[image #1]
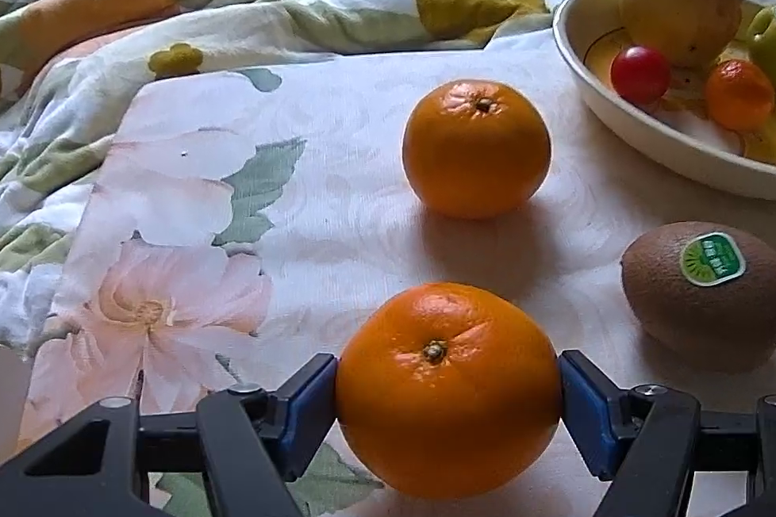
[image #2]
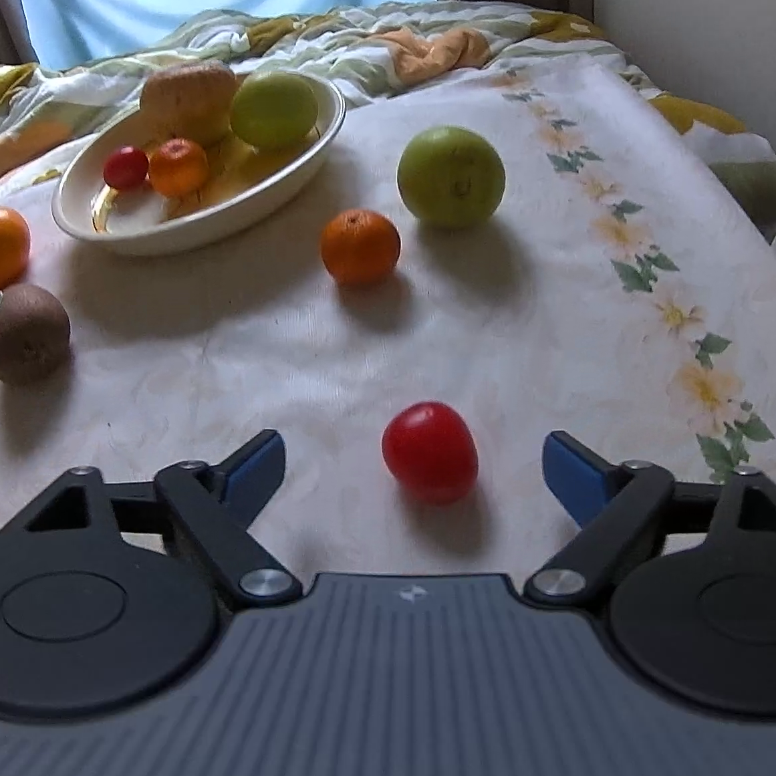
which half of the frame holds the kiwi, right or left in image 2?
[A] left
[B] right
A

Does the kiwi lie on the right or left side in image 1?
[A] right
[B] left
A

